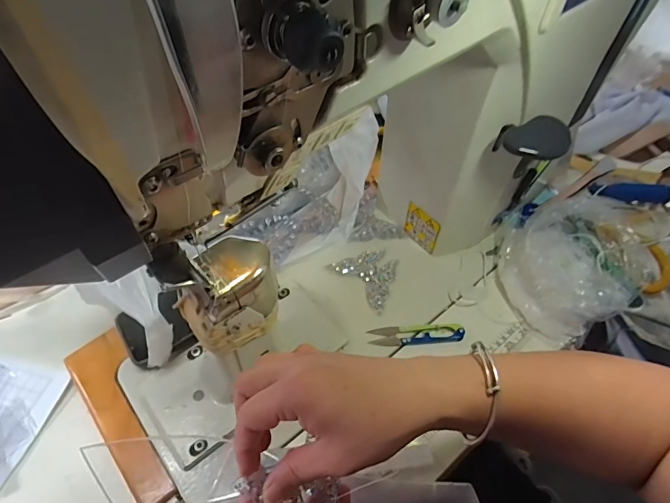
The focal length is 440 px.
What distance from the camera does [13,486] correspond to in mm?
411

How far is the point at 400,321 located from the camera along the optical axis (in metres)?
0.489

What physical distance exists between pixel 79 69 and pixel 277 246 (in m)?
0.404

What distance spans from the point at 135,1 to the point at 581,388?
0.307 m

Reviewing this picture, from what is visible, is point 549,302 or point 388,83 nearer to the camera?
point 388,83

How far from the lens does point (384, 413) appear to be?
9.50 inches

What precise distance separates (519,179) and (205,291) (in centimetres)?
37.1

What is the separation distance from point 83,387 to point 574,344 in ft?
1.696

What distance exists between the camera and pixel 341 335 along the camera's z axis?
1.581ft

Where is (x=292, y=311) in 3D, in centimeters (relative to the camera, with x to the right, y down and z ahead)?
(-4.8, 6.8, 49.5)

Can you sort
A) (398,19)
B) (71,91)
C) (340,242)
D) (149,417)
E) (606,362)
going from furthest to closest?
(340,242)
(149,417)
(606,362)
(398,19)
(71,91)

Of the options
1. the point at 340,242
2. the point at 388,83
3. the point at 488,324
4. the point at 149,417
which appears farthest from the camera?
the point at 340,242

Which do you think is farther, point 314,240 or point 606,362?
point 314,240

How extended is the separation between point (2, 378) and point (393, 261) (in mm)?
469

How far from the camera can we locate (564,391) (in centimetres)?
27.7

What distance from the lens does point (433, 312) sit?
0.499 metres

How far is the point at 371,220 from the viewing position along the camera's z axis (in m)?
0.571

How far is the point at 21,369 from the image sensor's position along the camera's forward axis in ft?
1.636

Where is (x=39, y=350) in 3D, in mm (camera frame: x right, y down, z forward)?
(-347, 116, 511)

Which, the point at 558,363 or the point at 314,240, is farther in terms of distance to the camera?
the point at 314,240

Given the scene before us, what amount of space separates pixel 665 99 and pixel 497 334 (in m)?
0.506

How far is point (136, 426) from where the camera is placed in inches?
16.76

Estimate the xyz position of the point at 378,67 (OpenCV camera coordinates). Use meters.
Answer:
(0.022, -0.095, 0.226)
